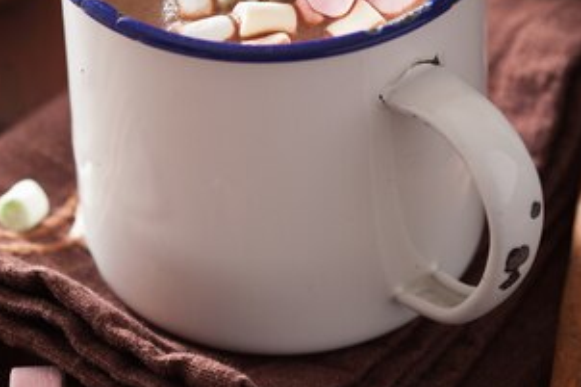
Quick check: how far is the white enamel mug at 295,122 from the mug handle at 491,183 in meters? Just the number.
0.037
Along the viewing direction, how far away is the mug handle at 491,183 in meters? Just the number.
0.567
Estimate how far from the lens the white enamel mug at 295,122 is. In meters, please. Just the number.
0.573
